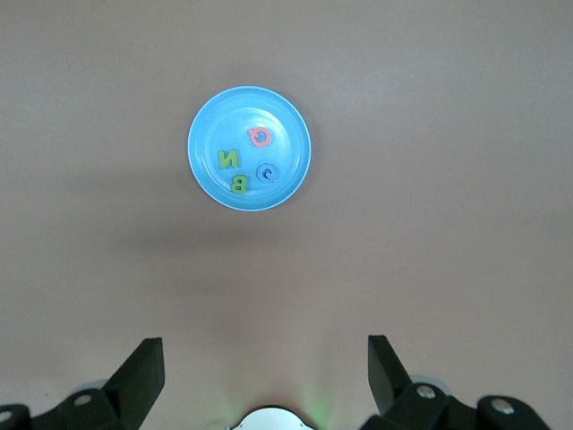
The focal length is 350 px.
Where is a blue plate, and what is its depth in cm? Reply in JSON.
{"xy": [249, 138], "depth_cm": 57.1}
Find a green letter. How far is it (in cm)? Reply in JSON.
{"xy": [227, 159], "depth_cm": 57.4}
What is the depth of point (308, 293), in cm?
64.6
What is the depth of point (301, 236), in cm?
61.8
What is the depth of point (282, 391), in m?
0.70
